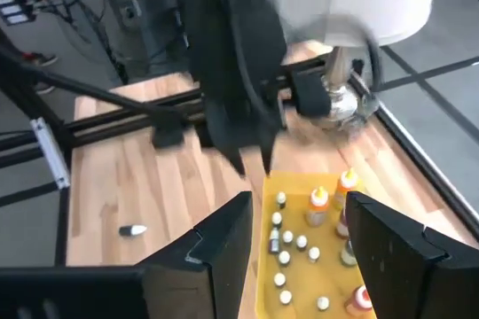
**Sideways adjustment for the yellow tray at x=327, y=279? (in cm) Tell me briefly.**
7.6 cm to the right, more or less.

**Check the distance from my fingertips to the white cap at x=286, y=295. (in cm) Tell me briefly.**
I'd put it at 40.1 cm.

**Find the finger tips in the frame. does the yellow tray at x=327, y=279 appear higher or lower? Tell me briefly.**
In the frame, the yellow tray at x=327, y=279 appears lower than the finger tips.

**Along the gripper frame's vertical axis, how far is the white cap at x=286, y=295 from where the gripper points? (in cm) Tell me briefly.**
Move 31.1 cm down.

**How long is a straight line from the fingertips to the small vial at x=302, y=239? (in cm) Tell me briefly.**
Estimated at 41.6 cm.

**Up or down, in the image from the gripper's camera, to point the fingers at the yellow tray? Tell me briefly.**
The answer is down.

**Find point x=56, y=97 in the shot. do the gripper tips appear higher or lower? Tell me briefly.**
In the shot, the gripper tips appear lower than point x=56, y=97.

